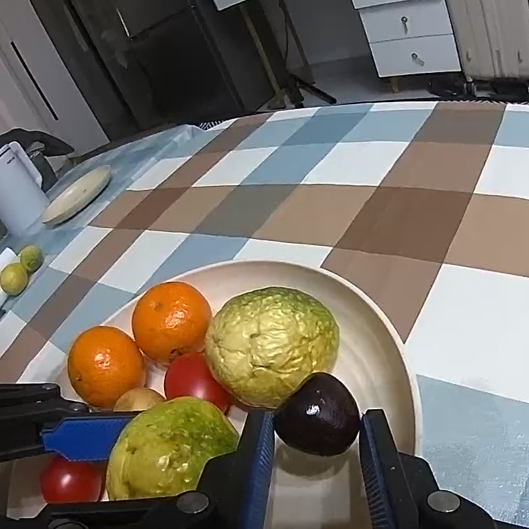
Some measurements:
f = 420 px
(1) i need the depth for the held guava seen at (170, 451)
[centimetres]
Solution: Around 11 centimetres.
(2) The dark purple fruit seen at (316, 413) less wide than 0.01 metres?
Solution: No.
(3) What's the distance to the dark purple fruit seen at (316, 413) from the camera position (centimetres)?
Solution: Around 12 centimetres.
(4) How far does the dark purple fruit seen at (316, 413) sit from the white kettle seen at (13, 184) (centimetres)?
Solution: Around 114 centimetres.
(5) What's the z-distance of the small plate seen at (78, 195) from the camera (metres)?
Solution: Around 0.77 metres.
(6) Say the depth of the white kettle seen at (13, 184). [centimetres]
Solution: Around 84 centimetres.
